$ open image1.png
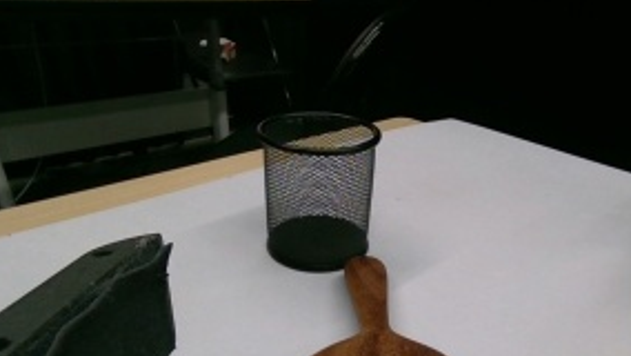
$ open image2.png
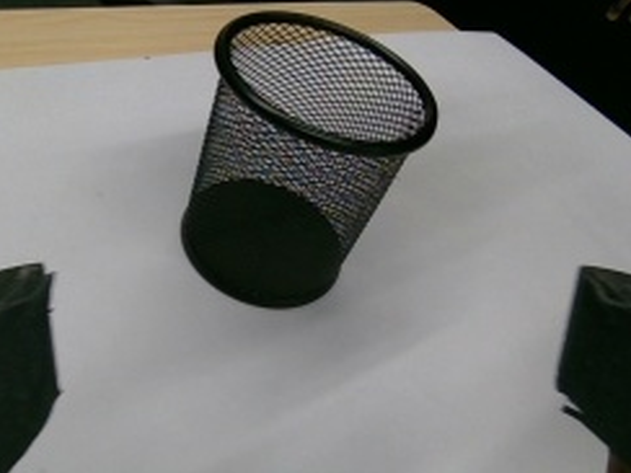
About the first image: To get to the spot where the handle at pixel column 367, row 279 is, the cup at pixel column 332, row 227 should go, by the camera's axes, 2.7 cm to the right, 3.5 cm down and 3.3 cm back.
